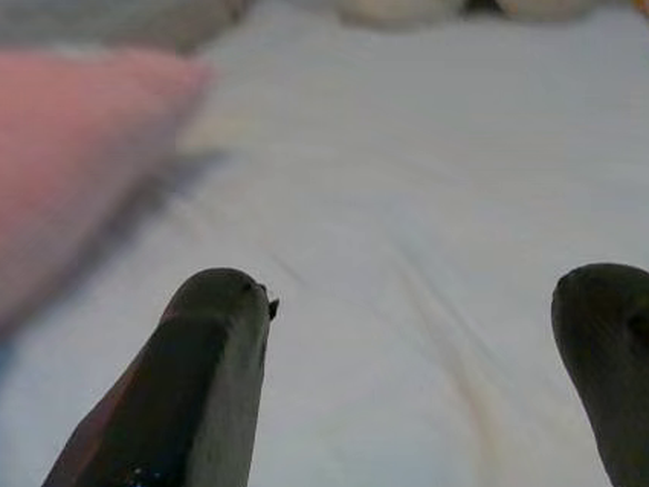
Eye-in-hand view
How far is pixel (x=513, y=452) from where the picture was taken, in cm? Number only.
35.0

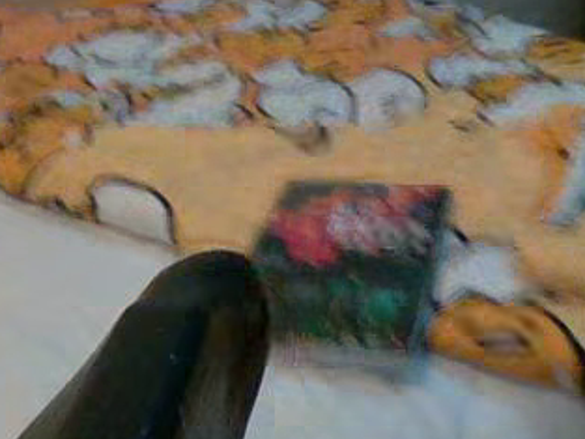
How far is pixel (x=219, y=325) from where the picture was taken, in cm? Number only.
8.0

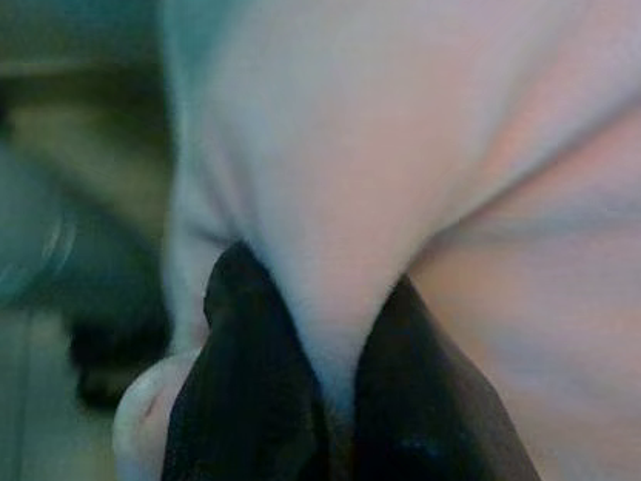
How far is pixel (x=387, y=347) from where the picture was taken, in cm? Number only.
6.7

